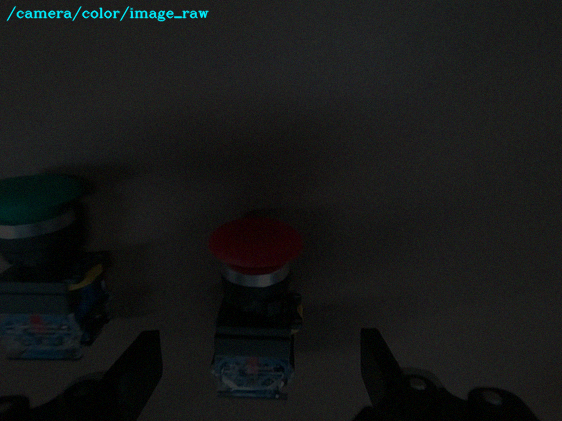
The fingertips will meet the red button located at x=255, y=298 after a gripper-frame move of 1 millimeter left, 25 millimeters up and 18 millimeters back.
